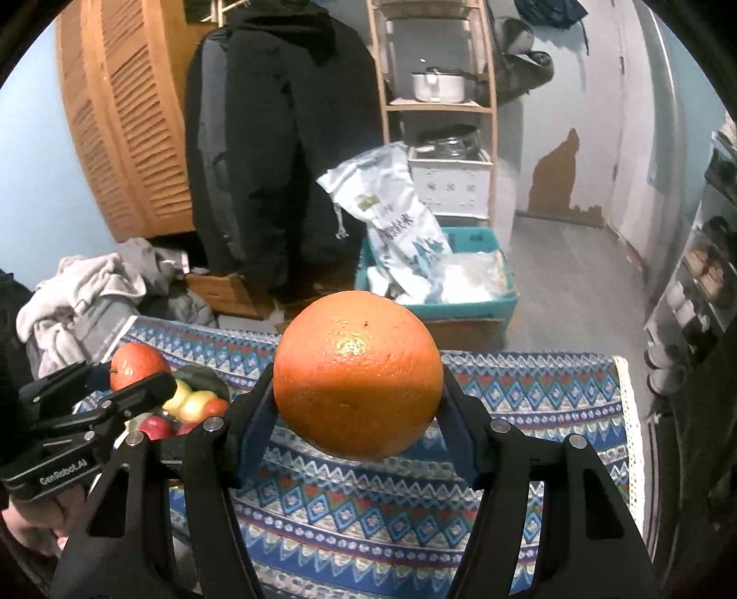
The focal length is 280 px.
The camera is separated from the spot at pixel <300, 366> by 89 mm.
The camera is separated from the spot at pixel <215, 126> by 508 mm.
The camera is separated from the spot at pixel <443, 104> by 573 mm.
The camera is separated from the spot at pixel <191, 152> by 578 mm.
